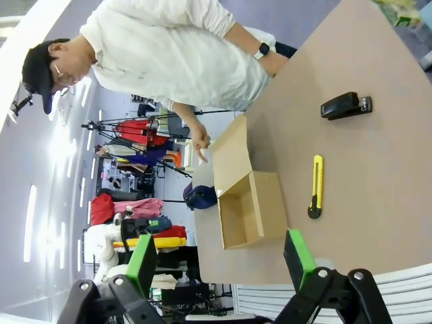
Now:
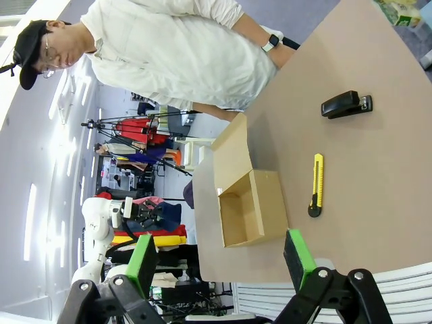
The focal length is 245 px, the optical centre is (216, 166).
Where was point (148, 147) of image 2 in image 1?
[148, 149]
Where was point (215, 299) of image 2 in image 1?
[215, 300]
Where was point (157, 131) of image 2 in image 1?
[157, 133]
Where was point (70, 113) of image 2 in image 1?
[70, 114]
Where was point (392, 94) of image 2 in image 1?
[391, 95]
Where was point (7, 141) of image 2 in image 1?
[7, 142]
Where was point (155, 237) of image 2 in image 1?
[155, 239]
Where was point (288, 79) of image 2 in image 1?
[288, 80]
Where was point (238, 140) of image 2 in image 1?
[238, 142]
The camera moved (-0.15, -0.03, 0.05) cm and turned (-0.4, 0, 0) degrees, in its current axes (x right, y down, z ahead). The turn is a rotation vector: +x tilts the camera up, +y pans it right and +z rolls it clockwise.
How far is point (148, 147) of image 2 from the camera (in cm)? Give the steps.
Same point in image 1: (148, 149)
Lens distortion: small
Without the rotation = (148, 149) rotated by (0.4, 0, 0) degrees = (148, 147)
Parallax in x = 148 - 148 = 0 px, too small to triangulate
Estimated depth: about 414.8 cm
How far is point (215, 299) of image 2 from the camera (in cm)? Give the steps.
Same point in image 1: (215, 300)
Lens distortion: too large to triangulate
Estimated depth: about 293.2 cm
